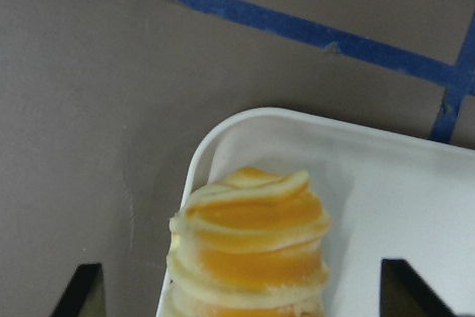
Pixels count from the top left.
the plate near (x=442, y=206) forward offset from fingertips along the tool axis = 58 mm
gripper-frame in-plane end effector move to the plate near (x=442, y=206) = right by 97 mm; up by 5 mm
